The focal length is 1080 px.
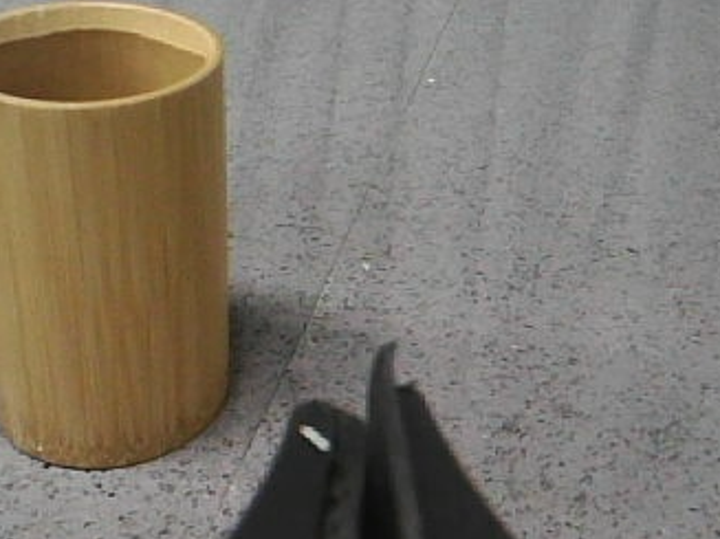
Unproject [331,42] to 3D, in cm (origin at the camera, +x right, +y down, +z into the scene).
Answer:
(-1.8, -14.3, 67.4)

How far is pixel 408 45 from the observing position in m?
0.674

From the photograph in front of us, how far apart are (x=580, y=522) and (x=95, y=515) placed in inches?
5.89

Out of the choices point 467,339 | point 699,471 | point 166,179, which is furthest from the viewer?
point 467,339

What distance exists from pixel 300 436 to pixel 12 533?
25.8 centimetres

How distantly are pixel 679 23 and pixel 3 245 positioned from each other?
0.539m

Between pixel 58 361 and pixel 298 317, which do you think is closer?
pixel 58 361

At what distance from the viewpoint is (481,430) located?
380 mm

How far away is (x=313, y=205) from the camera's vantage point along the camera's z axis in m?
0.504

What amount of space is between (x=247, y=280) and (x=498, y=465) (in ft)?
0.455

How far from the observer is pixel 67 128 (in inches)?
11.32

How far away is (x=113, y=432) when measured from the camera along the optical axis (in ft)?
1.143

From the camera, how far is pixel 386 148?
0.556 metres

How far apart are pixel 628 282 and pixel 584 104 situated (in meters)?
0.179

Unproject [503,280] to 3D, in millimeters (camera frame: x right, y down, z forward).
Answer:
(60, 4, 457)

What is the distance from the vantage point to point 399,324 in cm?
42.8

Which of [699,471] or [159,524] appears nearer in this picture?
[159,524]

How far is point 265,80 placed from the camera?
62.3cm

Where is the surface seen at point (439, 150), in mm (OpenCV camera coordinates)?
(41, -61, 555)

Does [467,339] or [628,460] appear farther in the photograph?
[467,339]

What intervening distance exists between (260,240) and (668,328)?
174mm

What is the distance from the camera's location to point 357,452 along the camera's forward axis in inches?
3.97

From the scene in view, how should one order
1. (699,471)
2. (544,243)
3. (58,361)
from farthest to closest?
1. (544,243)
2. (699,471)
3. (58,361)
